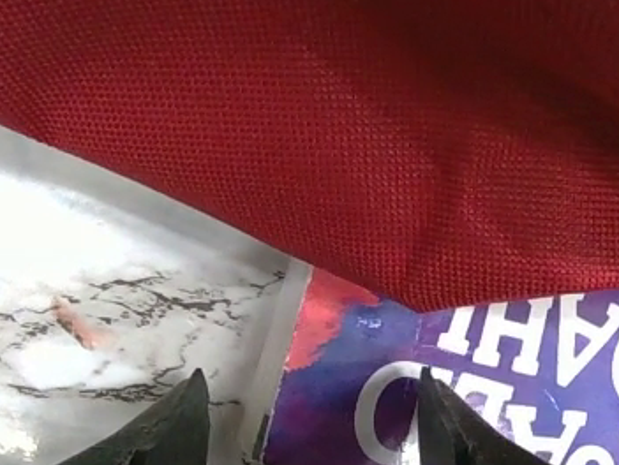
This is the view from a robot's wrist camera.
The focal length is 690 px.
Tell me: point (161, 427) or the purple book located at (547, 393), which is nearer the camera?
Going with point (161, 427).
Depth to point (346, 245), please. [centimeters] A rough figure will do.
About 12 cm.
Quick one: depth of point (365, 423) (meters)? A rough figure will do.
It's 0.15 m away.
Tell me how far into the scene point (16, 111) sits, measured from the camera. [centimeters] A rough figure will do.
12 cm, roughly.
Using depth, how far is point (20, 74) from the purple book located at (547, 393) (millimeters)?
Around 127 mm, point to point.
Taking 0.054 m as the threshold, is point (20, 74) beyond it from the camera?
yes
